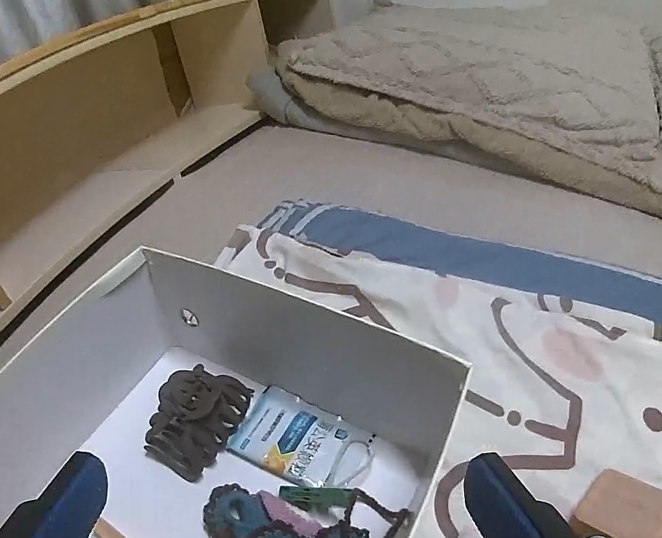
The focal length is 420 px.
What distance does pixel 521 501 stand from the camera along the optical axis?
0.250 ft

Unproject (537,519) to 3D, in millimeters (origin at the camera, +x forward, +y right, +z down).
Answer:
(69, 46, 50)

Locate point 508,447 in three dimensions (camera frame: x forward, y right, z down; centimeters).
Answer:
(27.5, 13.8, 12.9)

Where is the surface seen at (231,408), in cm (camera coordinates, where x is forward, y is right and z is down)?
(28.8, -7.2, 10.2)

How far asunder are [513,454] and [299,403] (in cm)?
17.0

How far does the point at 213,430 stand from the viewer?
274 millimetres

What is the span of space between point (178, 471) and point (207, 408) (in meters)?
0.052

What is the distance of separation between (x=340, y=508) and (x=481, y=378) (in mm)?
162

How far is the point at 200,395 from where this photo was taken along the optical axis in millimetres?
289

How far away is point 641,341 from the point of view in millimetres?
338

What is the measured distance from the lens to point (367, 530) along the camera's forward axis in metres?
0.223

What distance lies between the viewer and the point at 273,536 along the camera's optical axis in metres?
0.210

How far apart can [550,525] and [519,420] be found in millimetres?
258

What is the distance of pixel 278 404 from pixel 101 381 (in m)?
0.142

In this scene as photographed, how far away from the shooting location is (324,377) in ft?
0.915

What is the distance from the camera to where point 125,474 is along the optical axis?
0.249 metres

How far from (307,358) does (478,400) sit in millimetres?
146

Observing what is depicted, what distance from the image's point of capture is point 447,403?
23.7cm
